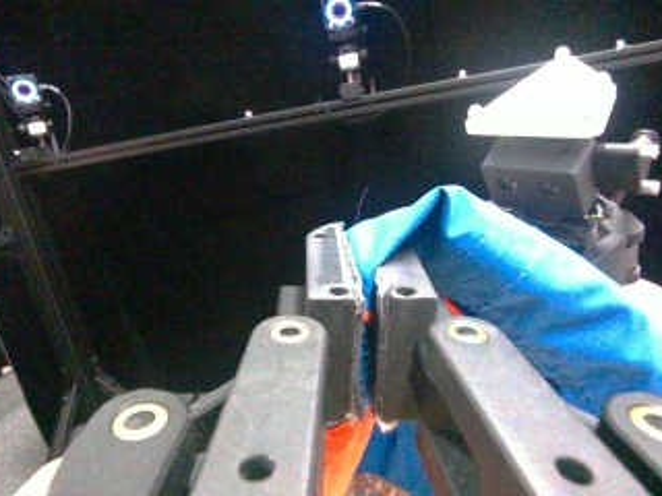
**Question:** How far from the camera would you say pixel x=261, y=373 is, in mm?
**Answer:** Its depth is about 64 millimeters.

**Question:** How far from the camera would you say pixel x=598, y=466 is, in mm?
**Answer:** Its depth is about 49 millimeters.

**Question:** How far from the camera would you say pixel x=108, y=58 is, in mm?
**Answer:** Its depth is about 1113 millimeters.

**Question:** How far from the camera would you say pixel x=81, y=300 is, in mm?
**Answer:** Its depth is about 1346 millimeters.

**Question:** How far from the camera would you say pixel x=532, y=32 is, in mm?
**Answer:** Its depth is about 939 millimeters.

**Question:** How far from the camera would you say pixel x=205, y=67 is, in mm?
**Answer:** Its depth is about 1077 millimeters.

